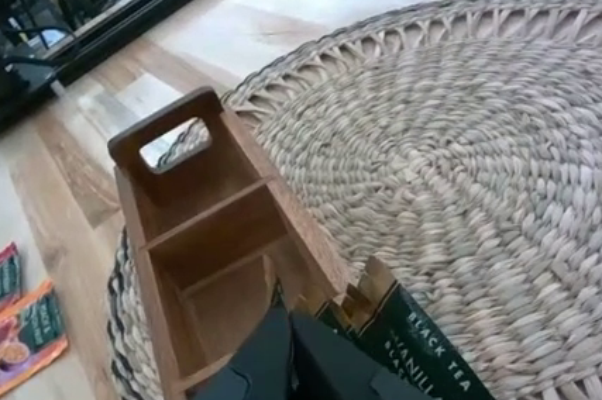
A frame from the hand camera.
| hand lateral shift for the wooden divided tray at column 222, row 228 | left 2.1cm |
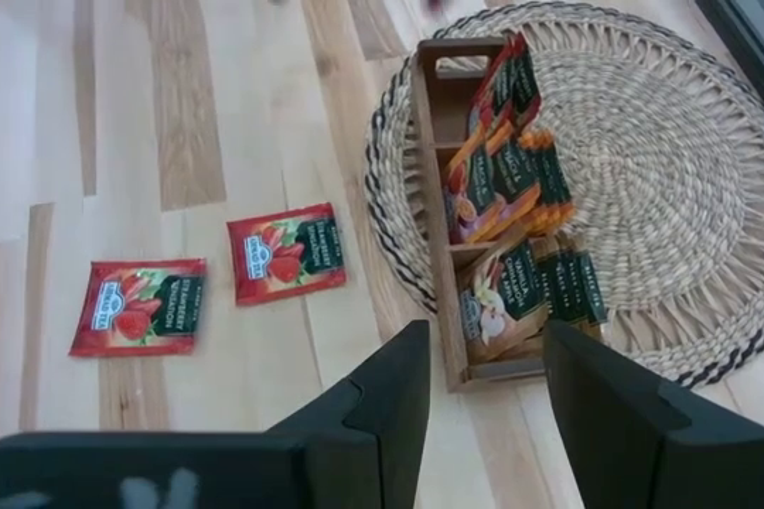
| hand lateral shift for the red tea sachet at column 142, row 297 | left 21.4cm |
